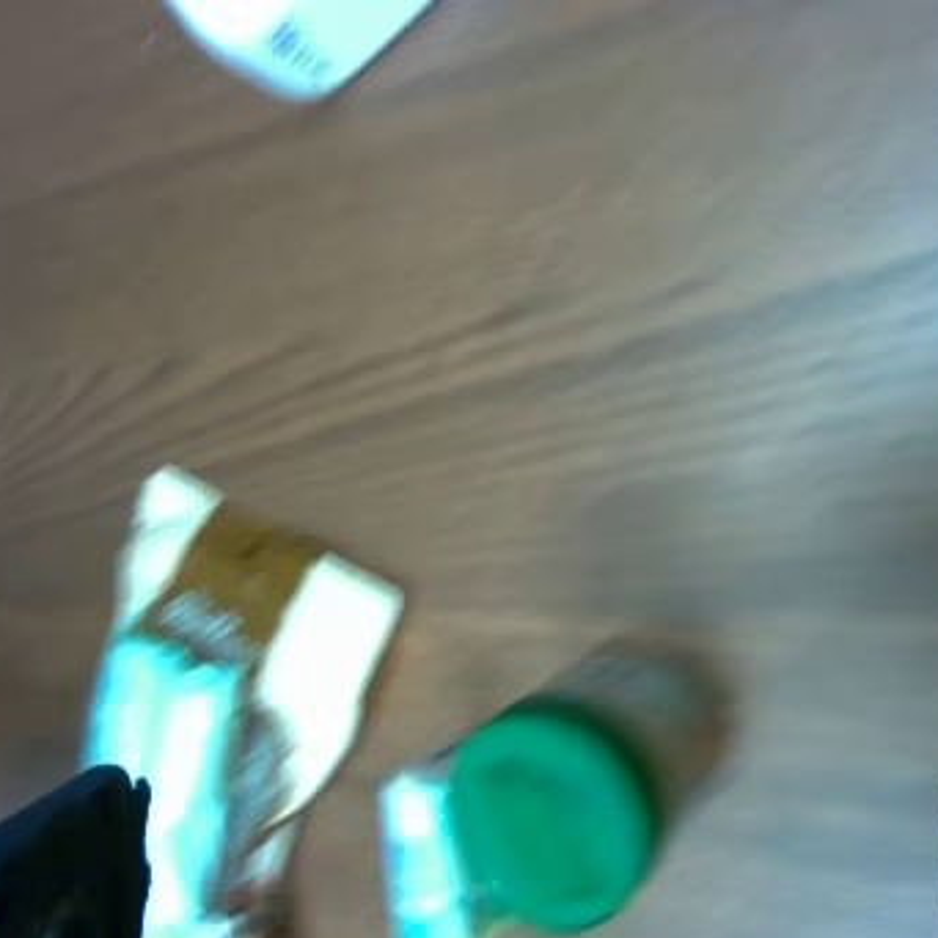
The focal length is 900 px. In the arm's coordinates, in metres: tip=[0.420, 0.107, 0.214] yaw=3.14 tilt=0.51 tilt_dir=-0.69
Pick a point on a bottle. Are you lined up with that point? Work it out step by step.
Bottle: at (295, 42)
Going straight down, the gripper lands at: (839, 530)
Gap right in the picture ≈ -0.196 m
Gap up in the picture ≈ 0.173 m
Picture right, in the arm's axes = (cos(yaw), sin(yaw)) = (cos(3.14), sin(3.14)) = (-1.000, 0.002)
Picture up, in the arm's axes = (-sin(yaw), cos(yaw)) = (-0.002, -1.000)
Move = gap right · picture right + gap up · picture up = -0.196 · (-1.000, 0.002) + 0.173 · (-0.002, -1.000) = (0.196, -0.173) m
New position = tip + move = (0.420, 0.107) + (0.196, -0.173) = (0.616, -0.066) m
Distance to move = √(0.196² + (-0.173)²) = 0.261 m
Lined up (within 0.02 m)? 0.261 ≥ 0.02, so no
